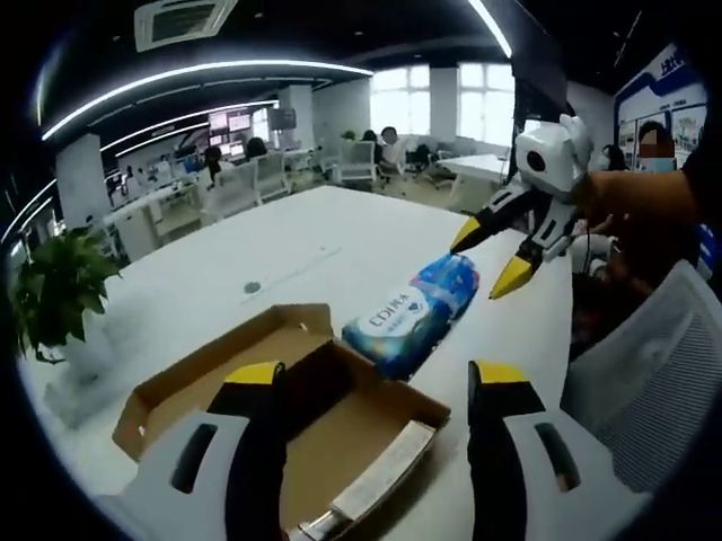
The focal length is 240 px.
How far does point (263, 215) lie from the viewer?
86.6 cm

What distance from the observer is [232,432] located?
4.9cm

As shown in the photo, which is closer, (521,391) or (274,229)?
(521,391)

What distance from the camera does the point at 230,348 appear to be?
30.2 centimetres

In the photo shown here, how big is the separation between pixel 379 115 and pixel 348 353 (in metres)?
5.91

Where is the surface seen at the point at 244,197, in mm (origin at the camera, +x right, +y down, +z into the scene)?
(-1097, -555, 1805)

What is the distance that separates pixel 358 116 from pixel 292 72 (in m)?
2.04

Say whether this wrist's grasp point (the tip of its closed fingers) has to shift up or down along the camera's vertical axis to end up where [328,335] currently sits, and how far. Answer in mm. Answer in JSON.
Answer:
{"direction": "down", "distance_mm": 33}

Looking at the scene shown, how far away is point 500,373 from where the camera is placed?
86 mm

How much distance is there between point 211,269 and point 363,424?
21.36 inches

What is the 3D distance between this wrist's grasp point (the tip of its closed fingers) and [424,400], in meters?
0.12

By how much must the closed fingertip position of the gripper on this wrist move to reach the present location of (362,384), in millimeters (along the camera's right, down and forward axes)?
(-8, 98, 137)

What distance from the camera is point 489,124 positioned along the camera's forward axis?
3797mm

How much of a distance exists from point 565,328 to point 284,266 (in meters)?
0.63

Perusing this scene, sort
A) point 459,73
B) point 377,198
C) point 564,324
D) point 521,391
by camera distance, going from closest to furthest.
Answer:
point 521,391, point 564,324, point 377,198, point 459,73

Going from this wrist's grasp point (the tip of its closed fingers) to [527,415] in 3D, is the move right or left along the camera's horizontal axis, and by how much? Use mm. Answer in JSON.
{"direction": "right", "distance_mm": 55}

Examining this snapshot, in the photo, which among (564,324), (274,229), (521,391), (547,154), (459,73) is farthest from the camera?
(459,73)

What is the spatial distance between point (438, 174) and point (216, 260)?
173.21 inches

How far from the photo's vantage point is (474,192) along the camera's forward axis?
8.669 ft

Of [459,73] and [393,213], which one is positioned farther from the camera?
[459,73]

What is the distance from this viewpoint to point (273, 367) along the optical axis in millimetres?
101

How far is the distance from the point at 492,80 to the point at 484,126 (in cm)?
110.7

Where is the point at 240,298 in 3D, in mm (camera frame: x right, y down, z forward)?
(-275, 76, 447)

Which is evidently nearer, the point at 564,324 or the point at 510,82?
the point at 564,324

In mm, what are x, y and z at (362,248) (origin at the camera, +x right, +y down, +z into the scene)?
(-22, -35, 616)

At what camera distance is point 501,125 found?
365.9 cm

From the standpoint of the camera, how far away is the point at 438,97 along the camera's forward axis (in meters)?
4.06
